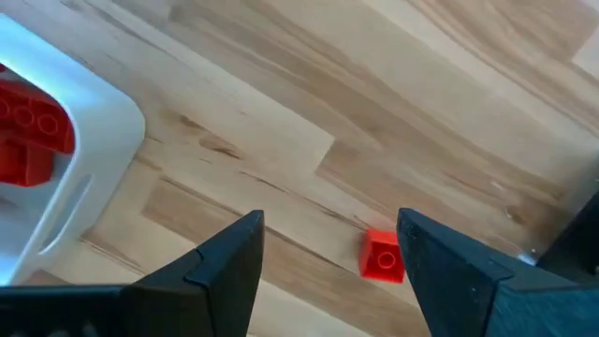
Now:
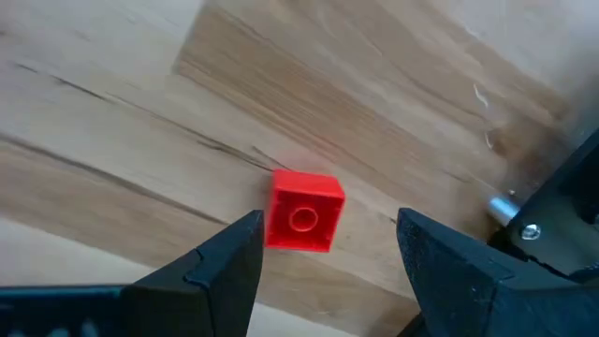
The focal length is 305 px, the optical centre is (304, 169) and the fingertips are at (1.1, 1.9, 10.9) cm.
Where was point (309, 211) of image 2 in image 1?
[390, 255]
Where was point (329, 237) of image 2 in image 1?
[402, 272]
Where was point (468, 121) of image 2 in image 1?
[491, 200]
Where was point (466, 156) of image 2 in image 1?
[493, 223]
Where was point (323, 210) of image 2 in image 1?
[397, 254]
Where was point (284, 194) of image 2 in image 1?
[375, 244]
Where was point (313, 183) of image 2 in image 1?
[391, 237]
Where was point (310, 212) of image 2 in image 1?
[390, 255]
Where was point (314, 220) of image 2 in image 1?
[393, 261]
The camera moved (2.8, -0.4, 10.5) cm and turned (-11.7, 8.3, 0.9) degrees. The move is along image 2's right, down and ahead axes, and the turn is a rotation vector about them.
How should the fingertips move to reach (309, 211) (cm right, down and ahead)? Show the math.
In image 1: (390, 255)
Lens distortion: small
With the camera's turn undone = (390, 255) rotated by (11.7, -8.3, -0.9) degrees = (342, 188)
Shift in x = 342 - 309 = 33 px
Pixels from centre = 342 - 304 = 38 px
Depth = (focal length * move right - pixels from centre * move ahead) / shift = (305 * 2.8 - 38 * 10.5) / 33 = (854 - 399) / 33 = 455 / 33 = 13.8 cm
Right of the camera = (x - centre x) * depth / focal length = (309 - 304) * 13.8 / 305 = 0.2 cm
Down from the camera = (y - centre y) * depth / focal length = (211 - 169) * 13.8 / 305 = 1.9 cm
Offset = (right, down, depth) - fingertips = (0.2, 1.9, 13.8) - (1.1, 1.9, 10.9) = (-0.9, 0.0, 2.9) cm
Between the fingers? no
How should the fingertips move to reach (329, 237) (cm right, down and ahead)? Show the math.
In image 1: (402, 272)
Lens distortion: small
With the camera's turn undone = (402, 272) rotated by (11.7, -8.3, -0.9) degrees = (353, 203)
Shift in y = 203 - 237 = -34 px
Pixels from centre = 203 - 169 = 34 px
Depth = (focal length * move down - pixels from centre * move ahead) / shift = (305 * (-0.4) - 34 * 10.5) / (-34) = (-122 - 357) / (-34) = -479 / (-34) = 14.1 cm
Right of the camera = (x - centre x) * depth / focal length = (329 - 304) * 14.1 / 305 = 1.2 cm
Down from the camera = (y - centre y) * depth / focal length = (237 - 169) * 14.1 / 305 = 3.1 cm
Offset = (right, down, depth) - fingertips = (1.2, 3.1, 14.1) - (1.1, 1.9, 10.9) = (0.1, 1.2, 3.2) cm
Between the fingers? no
